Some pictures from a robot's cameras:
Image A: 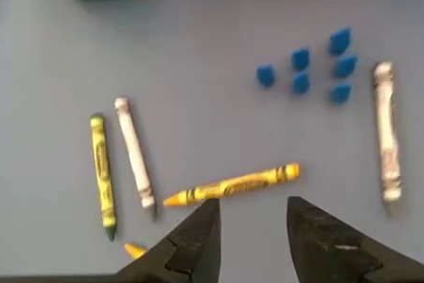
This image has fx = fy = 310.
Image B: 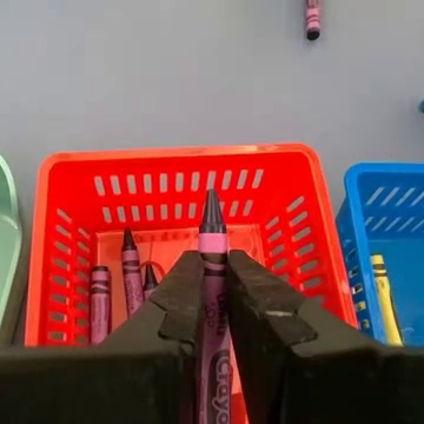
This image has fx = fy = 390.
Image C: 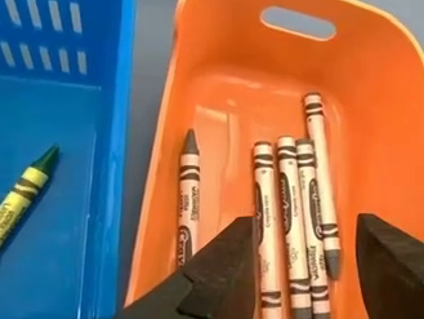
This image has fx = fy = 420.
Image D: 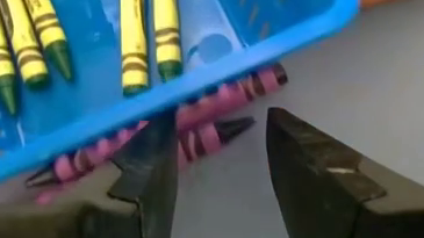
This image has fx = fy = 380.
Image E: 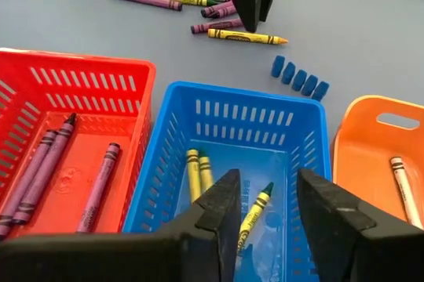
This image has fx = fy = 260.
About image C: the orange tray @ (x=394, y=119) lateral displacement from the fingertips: right 45 millimeters
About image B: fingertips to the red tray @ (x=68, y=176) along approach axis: 54 millimeters
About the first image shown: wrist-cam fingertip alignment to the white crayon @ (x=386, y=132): right 81 millimeters, up 12 millimeters
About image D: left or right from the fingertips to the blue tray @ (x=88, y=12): left
